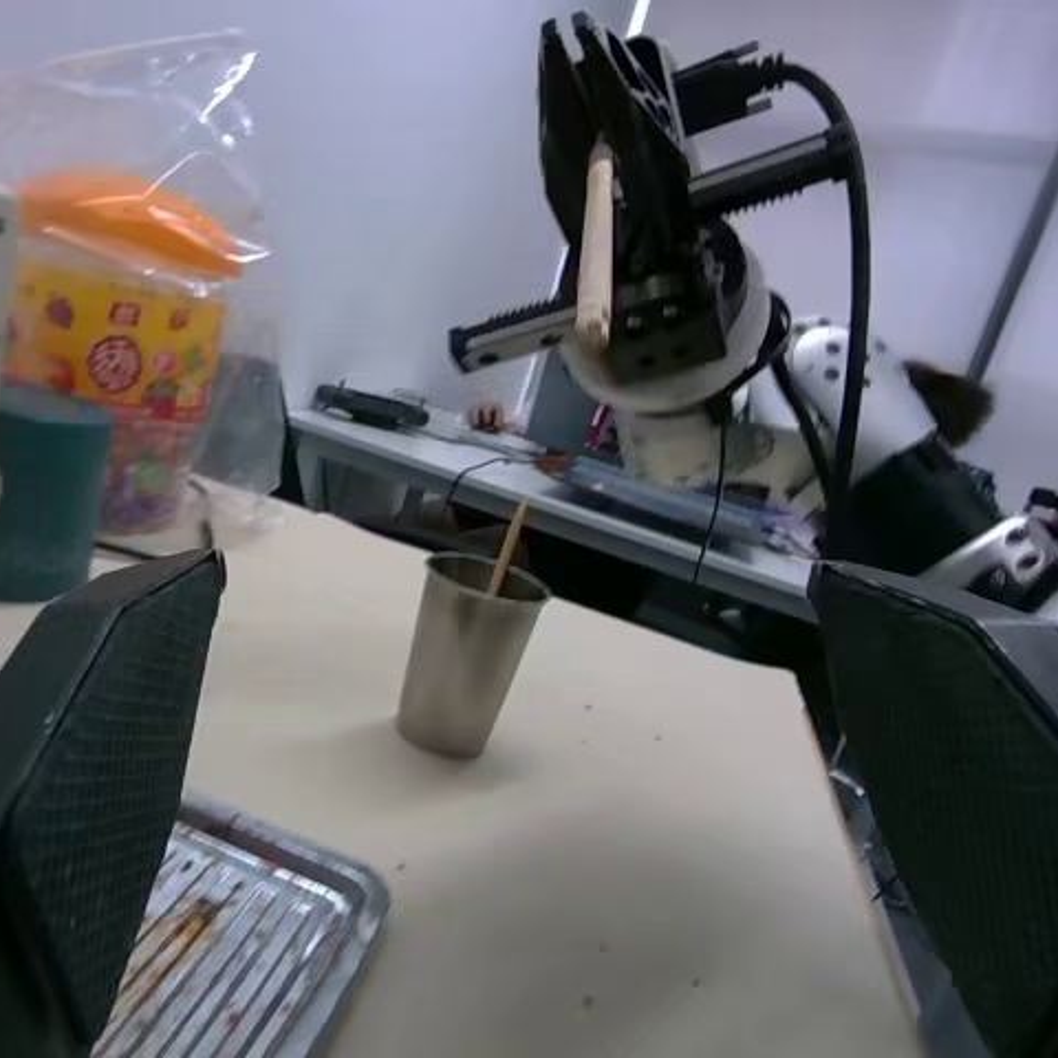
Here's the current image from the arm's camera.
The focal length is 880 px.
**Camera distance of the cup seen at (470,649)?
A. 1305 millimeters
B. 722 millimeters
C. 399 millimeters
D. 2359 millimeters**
C. 399 millimeters

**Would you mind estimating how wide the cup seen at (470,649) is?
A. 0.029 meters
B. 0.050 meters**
B. 0.050 meters

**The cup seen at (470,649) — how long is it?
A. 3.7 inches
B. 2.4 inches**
A. 3.7 inches

